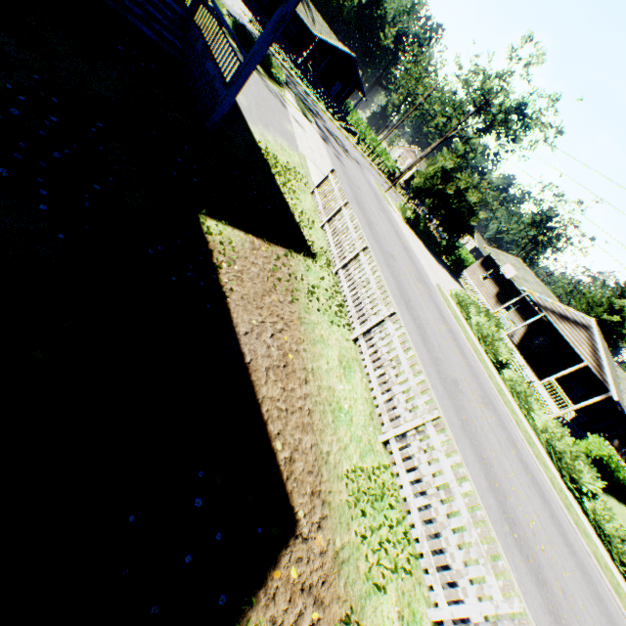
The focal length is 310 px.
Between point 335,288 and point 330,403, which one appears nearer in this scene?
point 330,403

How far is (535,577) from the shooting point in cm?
761

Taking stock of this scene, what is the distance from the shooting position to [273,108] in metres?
17.1

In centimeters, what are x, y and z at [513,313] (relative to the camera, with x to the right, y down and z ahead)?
(2131, 5, 3334)

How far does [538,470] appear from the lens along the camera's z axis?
1370 centimetres

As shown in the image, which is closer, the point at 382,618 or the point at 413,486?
the point at 382,618

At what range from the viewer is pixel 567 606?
26.1ft

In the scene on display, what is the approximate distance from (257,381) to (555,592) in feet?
32.0

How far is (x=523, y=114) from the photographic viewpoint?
123 ft

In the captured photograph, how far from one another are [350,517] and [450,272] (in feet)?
121

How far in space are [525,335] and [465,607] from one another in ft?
110

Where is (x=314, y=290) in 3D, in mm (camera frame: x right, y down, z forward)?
(36, -543, 7727)

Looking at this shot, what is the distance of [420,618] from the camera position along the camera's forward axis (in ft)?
14.3

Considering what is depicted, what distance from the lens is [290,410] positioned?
483 cm

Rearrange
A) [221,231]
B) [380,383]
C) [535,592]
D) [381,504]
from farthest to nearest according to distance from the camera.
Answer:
[535,592]
[380,383]
[221,231]
[381,504]

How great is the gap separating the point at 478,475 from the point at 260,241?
28.2 ft

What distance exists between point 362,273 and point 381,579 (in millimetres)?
6394

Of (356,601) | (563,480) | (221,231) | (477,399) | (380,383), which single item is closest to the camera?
(356,601)

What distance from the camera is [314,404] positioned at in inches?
210

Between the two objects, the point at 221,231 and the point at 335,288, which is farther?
the point at 335,288

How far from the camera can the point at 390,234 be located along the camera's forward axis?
21.3m

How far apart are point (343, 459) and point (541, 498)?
37.0ft

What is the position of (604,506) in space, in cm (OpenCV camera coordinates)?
(1358, 898, 1455)
